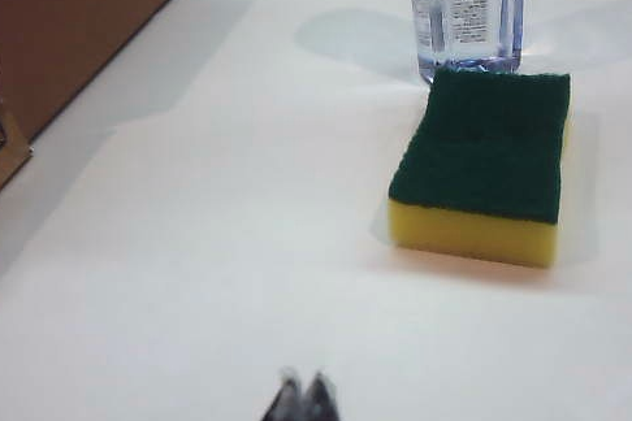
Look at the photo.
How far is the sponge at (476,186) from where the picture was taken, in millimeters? about 247 mm
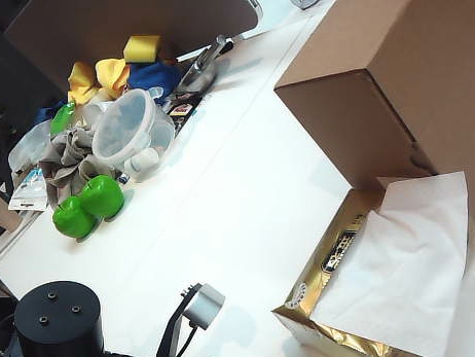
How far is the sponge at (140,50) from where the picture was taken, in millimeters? about 1063 mm
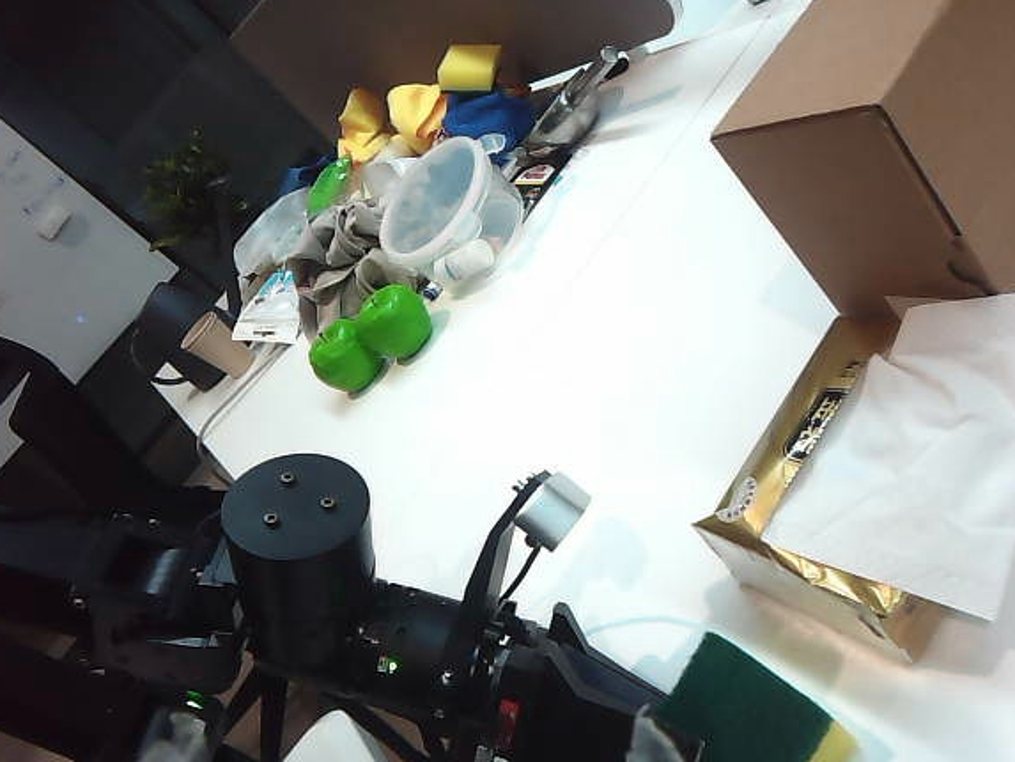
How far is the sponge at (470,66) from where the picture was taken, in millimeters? about 1056 mm
